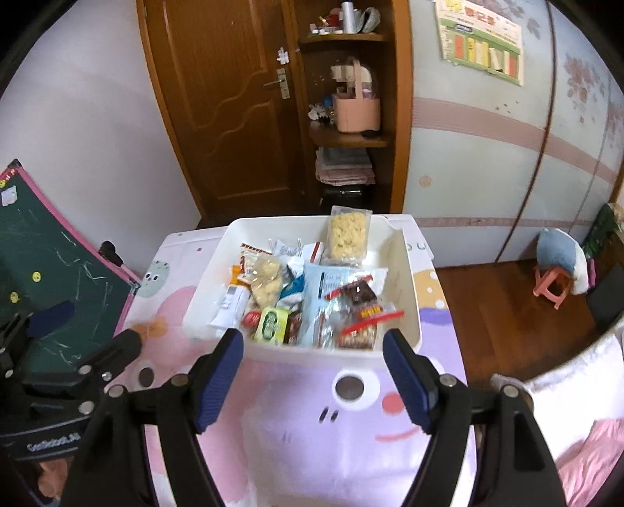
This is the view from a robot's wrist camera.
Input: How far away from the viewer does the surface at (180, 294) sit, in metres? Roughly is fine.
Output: Estimated at 0.45 metres.
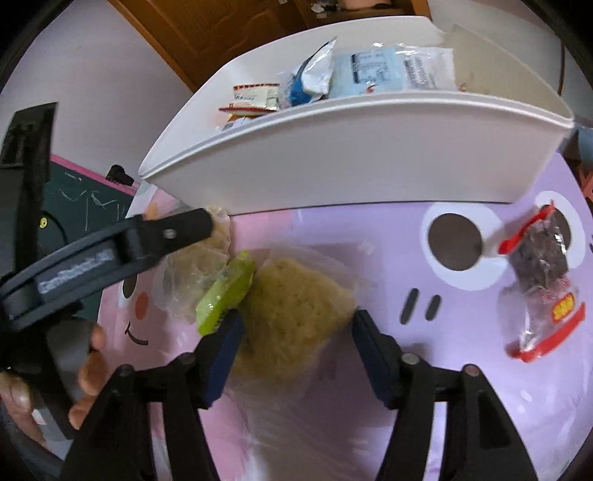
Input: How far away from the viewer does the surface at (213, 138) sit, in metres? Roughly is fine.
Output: Estimated at 0.11 metres.
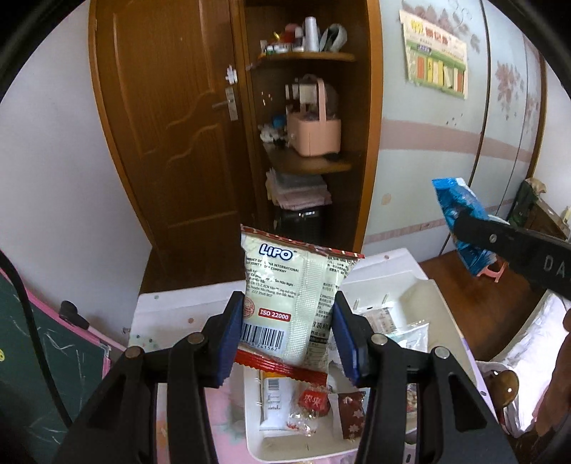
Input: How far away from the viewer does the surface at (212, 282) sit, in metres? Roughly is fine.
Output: Estimated at 1.31 metres.
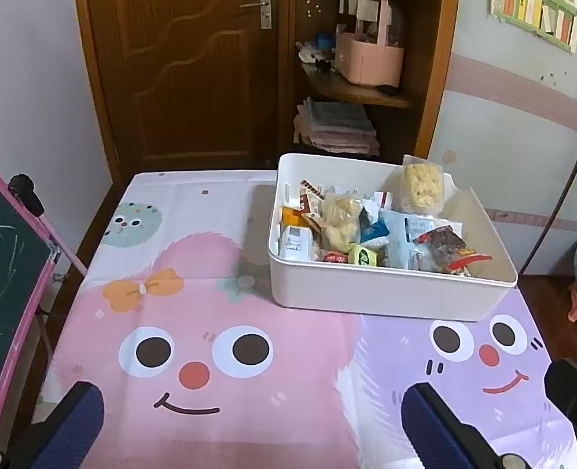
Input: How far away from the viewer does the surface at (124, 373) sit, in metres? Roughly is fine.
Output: Estimated at 0.34 metres.
